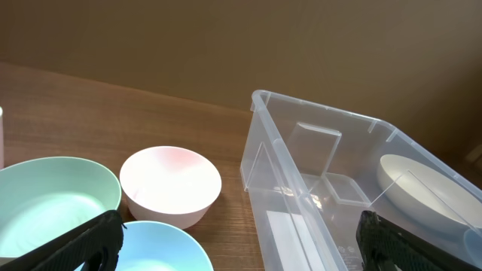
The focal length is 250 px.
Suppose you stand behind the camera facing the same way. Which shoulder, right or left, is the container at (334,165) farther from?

left

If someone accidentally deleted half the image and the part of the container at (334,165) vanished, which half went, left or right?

right

